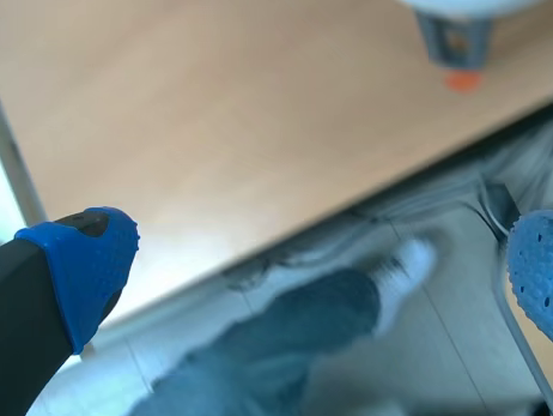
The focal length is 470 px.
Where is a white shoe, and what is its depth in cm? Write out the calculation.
Position in the image: (403, 272)
Edges: (373, 267), (410, 294)
Apparent size = √((410 − 373)² + (294 − 267)²) = 46 px
Physical size ≈ 10.2 cm
Depth = focal length × physical size ÷ apparent size = 470 × 10.2 ÷ 46 = 104.2 cm
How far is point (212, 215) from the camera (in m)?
0.500
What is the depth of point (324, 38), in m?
0.445
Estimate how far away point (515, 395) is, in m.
1.081
